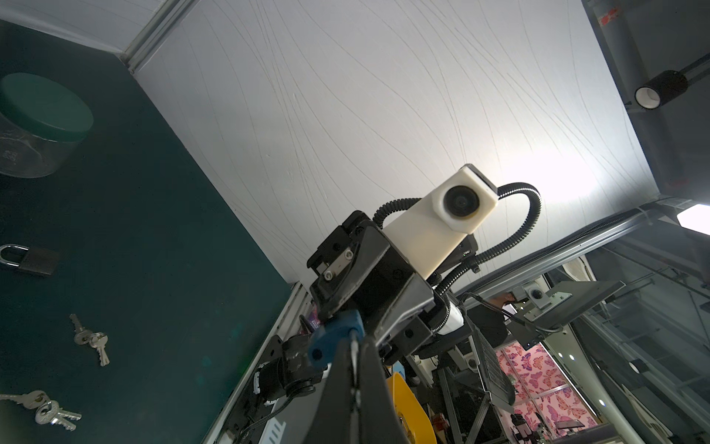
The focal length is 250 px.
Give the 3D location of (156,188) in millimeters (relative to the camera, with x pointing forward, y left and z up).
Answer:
(520, 405, 47)

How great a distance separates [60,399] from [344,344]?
403 mm

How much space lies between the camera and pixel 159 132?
0.606 metres

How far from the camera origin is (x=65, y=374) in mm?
290

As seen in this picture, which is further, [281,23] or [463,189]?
[281,23]

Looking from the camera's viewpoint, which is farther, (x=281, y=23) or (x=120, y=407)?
(x=281, y=23)

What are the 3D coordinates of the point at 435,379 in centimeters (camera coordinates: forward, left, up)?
(8.1, -2.8, -5.0)

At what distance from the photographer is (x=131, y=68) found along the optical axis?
2.157 ft

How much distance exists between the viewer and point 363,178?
0.680 meters

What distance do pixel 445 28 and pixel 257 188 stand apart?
1.999 ft

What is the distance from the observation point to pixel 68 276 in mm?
335

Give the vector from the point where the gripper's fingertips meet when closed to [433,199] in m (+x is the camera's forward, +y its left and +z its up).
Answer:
(0.074, -0.057, 0.059)

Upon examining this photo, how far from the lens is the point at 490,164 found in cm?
63.3

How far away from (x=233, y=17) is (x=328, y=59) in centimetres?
25.8

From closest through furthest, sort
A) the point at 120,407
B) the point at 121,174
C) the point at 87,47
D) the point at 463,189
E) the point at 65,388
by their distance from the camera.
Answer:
the point at 463,189 → the point at 65,388 → the point at 120,407 → the point at 121,174 → the point at 87,47

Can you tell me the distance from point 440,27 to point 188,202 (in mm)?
693

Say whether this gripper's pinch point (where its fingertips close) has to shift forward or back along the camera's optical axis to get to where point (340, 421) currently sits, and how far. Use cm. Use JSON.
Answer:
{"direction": "back", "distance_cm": 3.4}

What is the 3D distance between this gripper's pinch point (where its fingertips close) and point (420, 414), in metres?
0.866

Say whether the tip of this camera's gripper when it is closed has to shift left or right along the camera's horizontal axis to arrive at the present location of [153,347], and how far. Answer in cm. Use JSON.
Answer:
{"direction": "left", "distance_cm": 29.7}

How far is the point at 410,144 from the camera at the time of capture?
644mm

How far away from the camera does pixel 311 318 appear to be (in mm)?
719

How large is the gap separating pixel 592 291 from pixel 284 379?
0.667 meters

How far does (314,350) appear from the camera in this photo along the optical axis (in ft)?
0.410

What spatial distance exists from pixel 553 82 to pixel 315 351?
2.453ft

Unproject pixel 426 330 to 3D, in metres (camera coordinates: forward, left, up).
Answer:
(0.182, -0.056, -0.080)

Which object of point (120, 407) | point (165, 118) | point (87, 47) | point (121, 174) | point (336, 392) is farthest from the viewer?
point (165, 118)

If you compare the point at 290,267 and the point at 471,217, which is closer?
the point at 471,217
